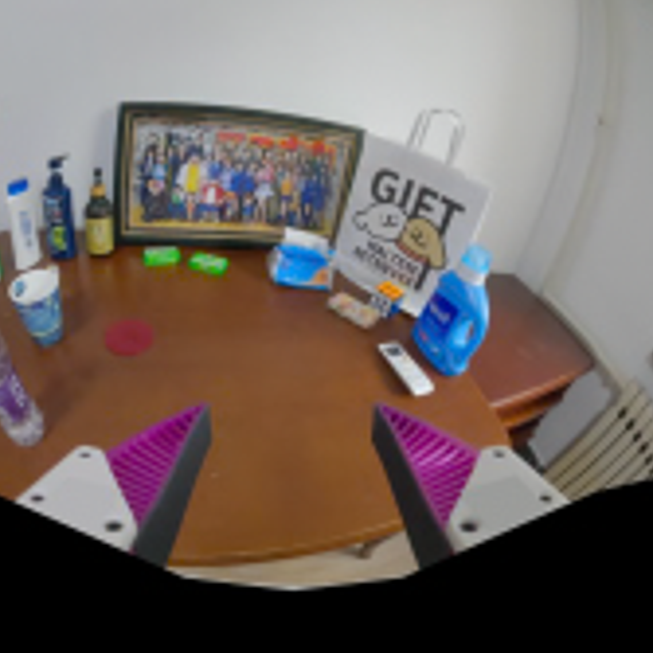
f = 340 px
How much distance separates the camera from the blue bottle seen at (451, 318) in centimetres?
Answer:
60.9 cm
So how far away from us is the spot at pixel (451, 279) in this picture in centimetres?
Answer:
59.9 cm
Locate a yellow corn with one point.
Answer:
This photo doesn't show any yellow corn.
Depth to the table seen at (248, 432), please. Report lengths in centimetres.
Answer:
45.2 cm
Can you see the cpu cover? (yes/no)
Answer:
No
